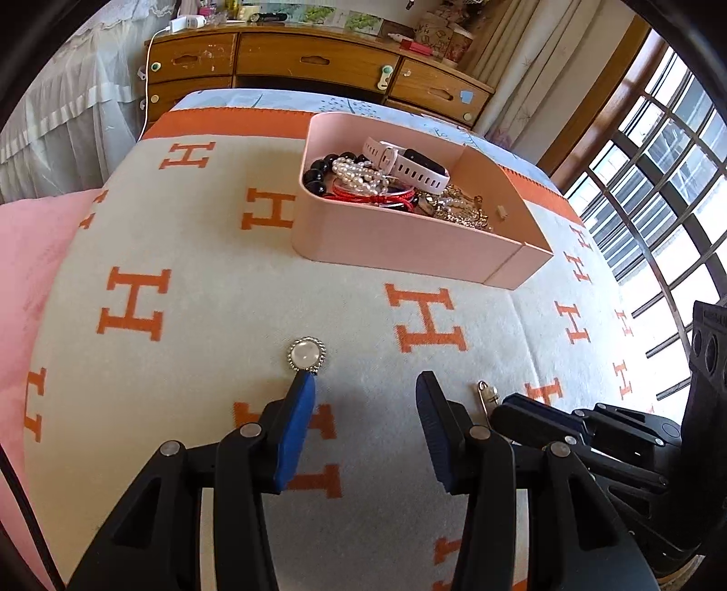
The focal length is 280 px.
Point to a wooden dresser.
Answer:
[314, 59]

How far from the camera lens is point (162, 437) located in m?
0.093

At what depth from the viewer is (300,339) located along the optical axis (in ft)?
0.447

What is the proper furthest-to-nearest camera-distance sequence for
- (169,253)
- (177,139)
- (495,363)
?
(177,139) → (495,363) → (169,253)

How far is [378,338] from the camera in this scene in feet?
0.491

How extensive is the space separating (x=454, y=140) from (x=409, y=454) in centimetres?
41.0

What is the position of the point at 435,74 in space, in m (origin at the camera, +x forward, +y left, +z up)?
(0.626, -0.232, 0.738)

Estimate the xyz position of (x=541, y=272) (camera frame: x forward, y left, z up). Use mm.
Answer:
(234, -177, 36)

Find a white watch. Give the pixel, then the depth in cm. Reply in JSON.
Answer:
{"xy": [409, 164], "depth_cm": 16.9}

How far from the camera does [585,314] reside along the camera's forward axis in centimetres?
23.0

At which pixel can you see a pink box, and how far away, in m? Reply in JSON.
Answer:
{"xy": [400, 246], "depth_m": 0.156}

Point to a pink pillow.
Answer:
(27, 255)

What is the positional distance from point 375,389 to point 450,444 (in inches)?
2.55

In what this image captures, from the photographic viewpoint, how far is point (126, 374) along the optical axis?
0.099 metres

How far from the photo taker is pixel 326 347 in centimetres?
13.9

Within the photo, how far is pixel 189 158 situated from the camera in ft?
0.591

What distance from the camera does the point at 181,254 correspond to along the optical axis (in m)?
0.139

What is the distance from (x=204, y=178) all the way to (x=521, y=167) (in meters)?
0.486

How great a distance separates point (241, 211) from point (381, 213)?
0.323 feet

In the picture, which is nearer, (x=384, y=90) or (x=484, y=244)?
(x=484, y=244)

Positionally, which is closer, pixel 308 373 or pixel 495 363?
pixel 308 373

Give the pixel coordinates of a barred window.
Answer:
[659,182]

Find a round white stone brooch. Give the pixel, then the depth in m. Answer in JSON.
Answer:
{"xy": [307, 356], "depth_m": 0.133}
